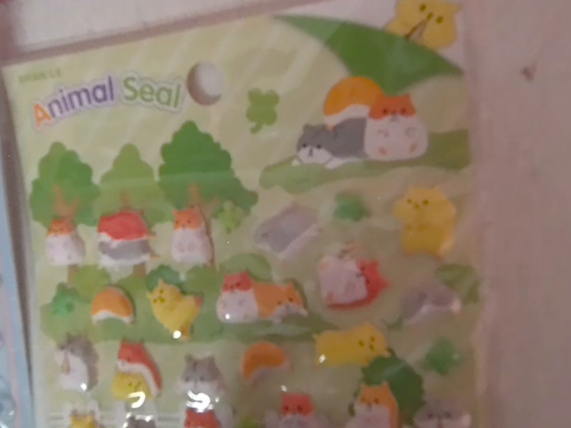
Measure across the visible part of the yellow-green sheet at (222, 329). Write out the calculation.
True size ≈ 10.0 cm
Edge pixels: (30, 348), (481, 305)
Size in the image = √((481 − 30)² + (348 − 305)²) = 453 px
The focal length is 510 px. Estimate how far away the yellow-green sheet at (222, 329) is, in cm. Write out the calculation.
Distance = focal length × true size ÷ size in the image = 510 × 10.0 ÷ 453 = 11.3 cm
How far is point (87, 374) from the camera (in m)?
0.117
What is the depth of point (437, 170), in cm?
9.4
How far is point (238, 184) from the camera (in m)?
0.105
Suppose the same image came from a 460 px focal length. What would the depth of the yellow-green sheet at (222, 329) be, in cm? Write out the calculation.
Distance = focal length × true size ÷ size in the image = 460 × 10.0 ÷ 453 = 10.2 cm
